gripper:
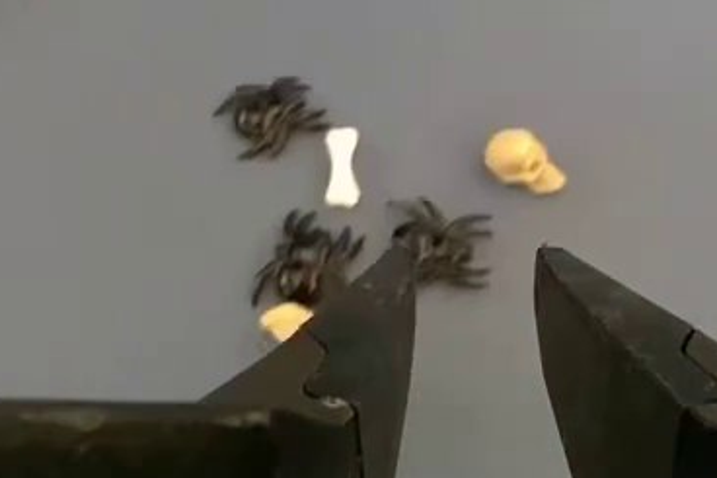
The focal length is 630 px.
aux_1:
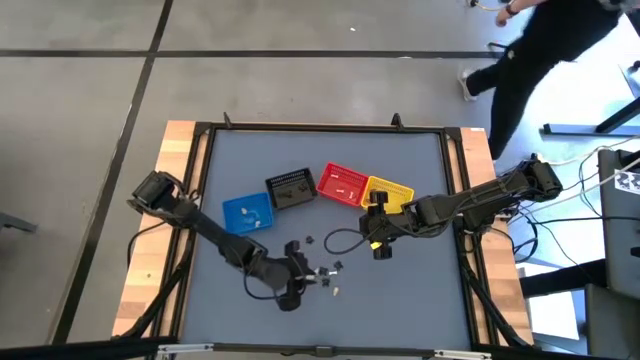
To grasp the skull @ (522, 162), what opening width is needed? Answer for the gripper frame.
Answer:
Approximately 1.6 centimeters
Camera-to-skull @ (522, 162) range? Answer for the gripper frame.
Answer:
Approximately 18.5 centimeters
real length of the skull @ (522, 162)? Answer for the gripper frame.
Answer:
Approximately 2.7 centimeters
